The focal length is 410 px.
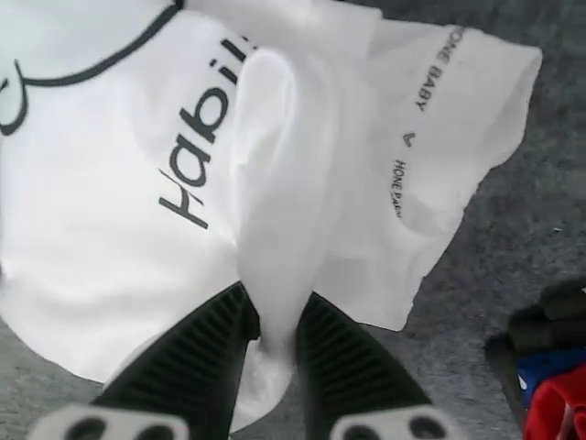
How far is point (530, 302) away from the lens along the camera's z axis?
0.19 meters

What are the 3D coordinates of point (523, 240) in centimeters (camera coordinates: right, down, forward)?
(9.2, 0.8, 17.2)

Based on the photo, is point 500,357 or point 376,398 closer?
point 376,398

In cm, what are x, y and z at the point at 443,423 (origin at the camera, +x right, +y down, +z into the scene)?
(2.6, 3.7, 7.6)

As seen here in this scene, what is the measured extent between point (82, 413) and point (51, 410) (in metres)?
0.23

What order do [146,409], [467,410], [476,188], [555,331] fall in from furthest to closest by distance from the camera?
[467,410], [555,331], [476,188], [146,409]

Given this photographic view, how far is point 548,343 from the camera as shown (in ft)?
0.59

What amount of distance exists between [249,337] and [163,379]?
0.03 m

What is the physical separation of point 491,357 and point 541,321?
0.03 m

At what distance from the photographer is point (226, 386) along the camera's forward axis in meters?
0.09

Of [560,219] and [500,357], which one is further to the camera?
[500,357]

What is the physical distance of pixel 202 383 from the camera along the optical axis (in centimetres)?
8.9

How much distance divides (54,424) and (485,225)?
0.16 metres

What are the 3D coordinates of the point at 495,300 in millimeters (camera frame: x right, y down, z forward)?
(88, 36, 188)

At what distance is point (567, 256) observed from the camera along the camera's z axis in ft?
0.57

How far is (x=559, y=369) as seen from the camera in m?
0.17

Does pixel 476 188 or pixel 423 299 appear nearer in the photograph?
pixel 476 188

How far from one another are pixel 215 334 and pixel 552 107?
0.445 ft

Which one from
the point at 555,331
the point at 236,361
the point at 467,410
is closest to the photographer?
the point at 236,361

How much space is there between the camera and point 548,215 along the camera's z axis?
0.17 metres

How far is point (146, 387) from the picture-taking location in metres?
0.08

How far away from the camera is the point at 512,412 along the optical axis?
223 millimetres

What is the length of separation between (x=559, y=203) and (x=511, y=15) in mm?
75
